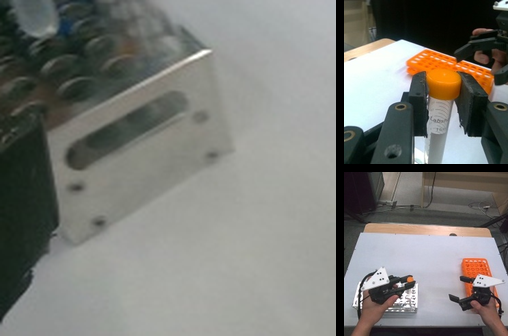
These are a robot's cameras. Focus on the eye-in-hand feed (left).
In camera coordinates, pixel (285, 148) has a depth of 276 millimeters.
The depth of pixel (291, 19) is 353 millimeters.
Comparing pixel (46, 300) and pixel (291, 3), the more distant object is pixel (291, 3).
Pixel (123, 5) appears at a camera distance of 248 millimeters.
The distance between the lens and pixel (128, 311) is 241 millimeters.
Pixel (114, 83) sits 234 millimeters from the camera.
